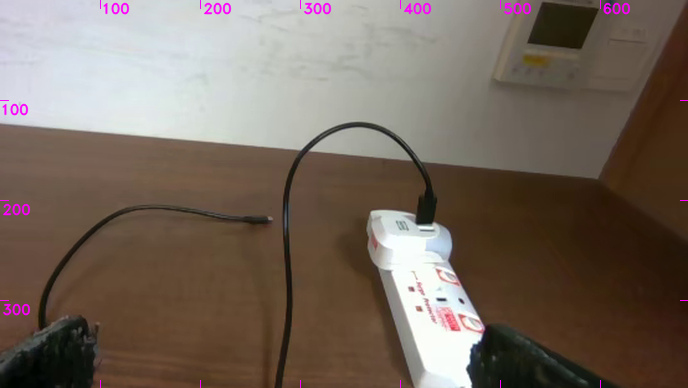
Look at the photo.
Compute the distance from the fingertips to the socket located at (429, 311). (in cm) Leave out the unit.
25.4
